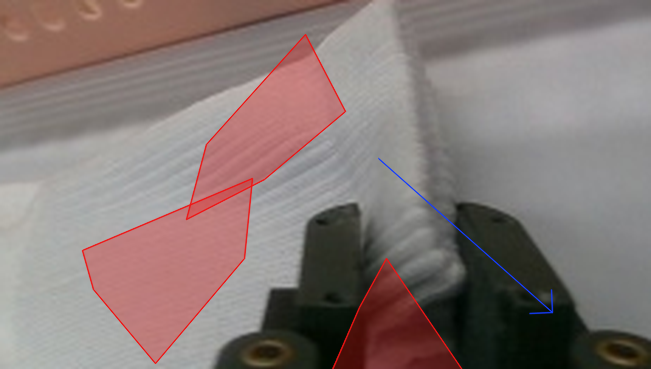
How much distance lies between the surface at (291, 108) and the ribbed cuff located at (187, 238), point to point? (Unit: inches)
1.4 inches

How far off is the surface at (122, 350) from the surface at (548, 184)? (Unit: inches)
3.5 inches

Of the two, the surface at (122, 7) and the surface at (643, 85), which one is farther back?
the surface at (122, 7)

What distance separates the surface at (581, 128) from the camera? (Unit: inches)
4.9 inches

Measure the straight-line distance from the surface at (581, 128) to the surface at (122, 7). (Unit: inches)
5.4 inches

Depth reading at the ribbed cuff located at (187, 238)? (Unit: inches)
5.3 inches

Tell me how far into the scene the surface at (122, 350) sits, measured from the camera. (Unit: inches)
4.6 inches

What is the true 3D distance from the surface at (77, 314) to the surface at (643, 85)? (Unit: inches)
5.1 inches

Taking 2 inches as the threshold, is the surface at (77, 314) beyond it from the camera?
yes

